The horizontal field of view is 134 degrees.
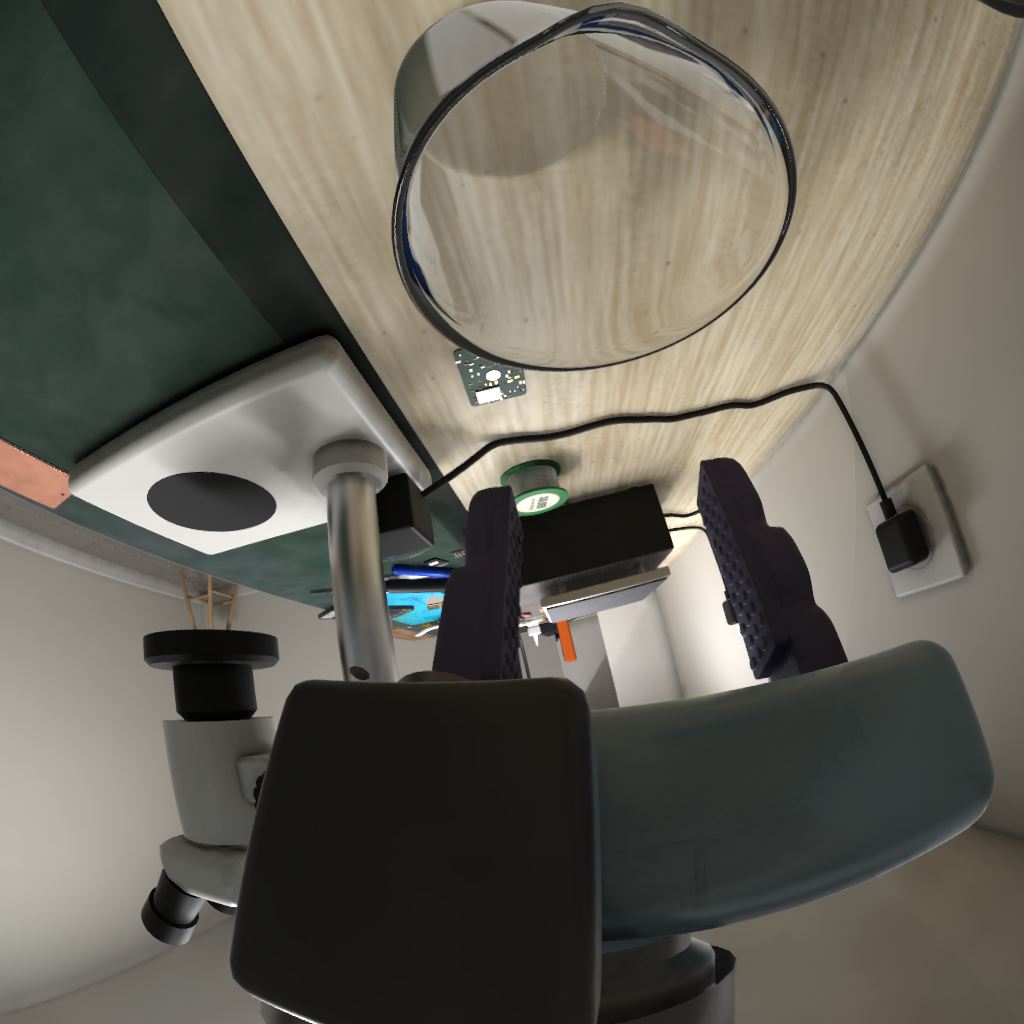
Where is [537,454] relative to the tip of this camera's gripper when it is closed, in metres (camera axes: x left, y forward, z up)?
(-0.018, 0.214, 0.042)

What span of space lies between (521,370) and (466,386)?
0.032 metres

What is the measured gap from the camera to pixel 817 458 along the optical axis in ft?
1.160

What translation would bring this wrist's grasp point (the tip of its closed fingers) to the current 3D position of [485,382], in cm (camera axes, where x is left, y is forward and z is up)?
(1.7, 11.7, 7.0)

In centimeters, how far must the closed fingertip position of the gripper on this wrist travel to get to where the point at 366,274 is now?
11.7

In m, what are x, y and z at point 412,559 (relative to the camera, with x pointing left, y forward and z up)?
(0.119, 0.514, -0.057)

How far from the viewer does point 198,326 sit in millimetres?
145

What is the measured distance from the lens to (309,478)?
0.247 meters

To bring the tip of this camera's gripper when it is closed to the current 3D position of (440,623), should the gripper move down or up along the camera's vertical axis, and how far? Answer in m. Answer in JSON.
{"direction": "down", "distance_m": 0.024}

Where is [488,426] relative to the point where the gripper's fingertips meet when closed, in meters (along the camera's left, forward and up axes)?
(0.017, 0.163, 0.054)

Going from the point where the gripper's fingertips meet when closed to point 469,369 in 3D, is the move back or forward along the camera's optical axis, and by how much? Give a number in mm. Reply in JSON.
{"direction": "forward", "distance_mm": 102}

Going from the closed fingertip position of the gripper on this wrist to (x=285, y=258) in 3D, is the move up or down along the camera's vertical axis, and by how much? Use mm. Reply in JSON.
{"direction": "up", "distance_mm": 95}

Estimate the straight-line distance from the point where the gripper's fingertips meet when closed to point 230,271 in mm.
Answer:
145

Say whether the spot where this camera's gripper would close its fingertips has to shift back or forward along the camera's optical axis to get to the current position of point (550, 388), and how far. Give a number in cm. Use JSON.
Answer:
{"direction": "forward", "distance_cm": 13.7}

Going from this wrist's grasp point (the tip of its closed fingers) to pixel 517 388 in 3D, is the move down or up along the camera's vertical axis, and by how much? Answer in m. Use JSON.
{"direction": "up", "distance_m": 0.070}

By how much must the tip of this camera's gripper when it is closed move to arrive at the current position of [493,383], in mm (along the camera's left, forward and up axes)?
(12, 119, 70)

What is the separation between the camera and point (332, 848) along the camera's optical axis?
2.6 centimetres

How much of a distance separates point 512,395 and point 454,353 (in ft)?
0.177

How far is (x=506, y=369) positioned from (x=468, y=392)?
0.027 metres

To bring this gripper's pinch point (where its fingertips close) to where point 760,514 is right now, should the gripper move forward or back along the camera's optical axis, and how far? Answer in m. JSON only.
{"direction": "back", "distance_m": 0.030}
